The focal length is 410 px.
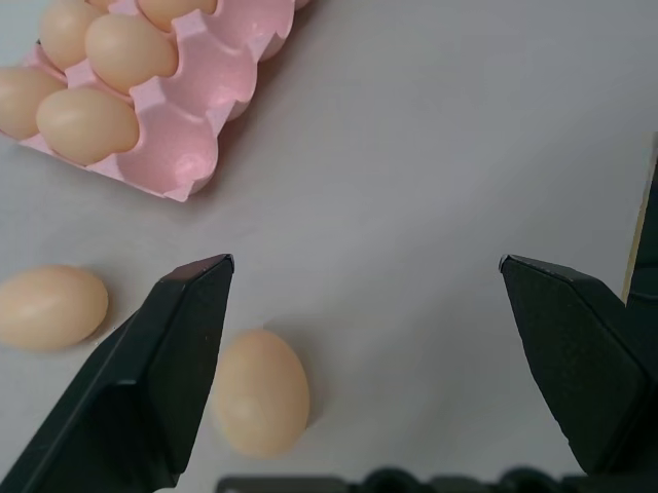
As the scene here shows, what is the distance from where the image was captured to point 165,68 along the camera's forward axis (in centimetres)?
21.0

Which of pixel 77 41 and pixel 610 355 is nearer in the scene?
pixel 610 355

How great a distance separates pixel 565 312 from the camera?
0.076m

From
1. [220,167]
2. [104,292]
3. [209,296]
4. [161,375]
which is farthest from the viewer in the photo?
[220,167]

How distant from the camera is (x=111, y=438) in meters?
0.058

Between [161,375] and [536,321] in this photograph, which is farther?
[536,321]

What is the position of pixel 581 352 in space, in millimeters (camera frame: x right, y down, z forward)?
(45, 18, 71)

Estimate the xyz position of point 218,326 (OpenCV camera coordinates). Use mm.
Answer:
(-25, 17, 91)

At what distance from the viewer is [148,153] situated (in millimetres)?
206

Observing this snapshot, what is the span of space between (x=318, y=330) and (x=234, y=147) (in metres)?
0.113

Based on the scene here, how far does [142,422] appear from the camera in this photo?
0.198 feet

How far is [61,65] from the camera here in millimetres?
218

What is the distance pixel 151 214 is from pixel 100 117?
5.2 cm

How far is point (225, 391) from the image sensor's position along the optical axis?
0.472ft

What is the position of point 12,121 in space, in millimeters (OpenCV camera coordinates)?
(-161, -65, 203)

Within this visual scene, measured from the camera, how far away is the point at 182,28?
0.690 ft

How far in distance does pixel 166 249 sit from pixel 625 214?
0.219 m

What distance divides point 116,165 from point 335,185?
0.346ft

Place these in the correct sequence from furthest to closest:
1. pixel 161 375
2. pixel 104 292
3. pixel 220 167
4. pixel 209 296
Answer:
pixel 220 167, pixel 104 292, pixel 209 296, pixel 161 375

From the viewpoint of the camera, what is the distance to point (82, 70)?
8.24 inches

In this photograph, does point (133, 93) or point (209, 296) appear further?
point (133, 93)

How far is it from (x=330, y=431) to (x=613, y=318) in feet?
0.400

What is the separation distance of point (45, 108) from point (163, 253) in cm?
8.7
